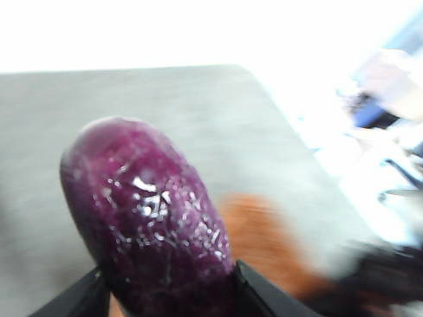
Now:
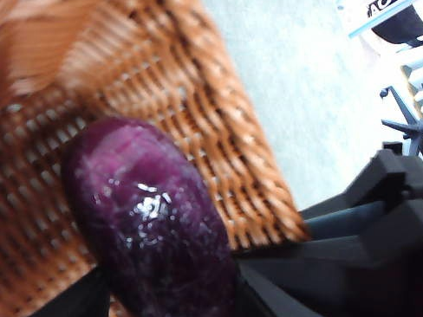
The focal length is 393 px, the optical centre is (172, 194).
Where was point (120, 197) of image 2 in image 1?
moved
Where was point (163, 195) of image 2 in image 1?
moved
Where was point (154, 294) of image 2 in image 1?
moved
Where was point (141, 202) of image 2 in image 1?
moved
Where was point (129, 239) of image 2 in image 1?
moved
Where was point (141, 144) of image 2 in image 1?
moved
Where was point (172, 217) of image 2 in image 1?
moved
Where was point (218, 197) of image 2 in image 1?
out of view
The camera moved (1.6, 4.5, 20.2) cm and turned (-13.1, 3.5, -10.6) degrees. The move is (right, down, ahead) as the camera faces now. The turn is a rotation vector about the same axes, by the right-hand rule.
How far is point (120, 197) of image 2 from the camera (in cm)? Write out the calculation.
Same point in image 1: it moved, so can't triangulate
Depth ≈ 10.1 cm
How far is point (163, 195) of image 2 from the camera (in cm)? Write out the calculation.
Same point in image 1: it moved, so can't triangulate
Depth ≈ 10.4 cm
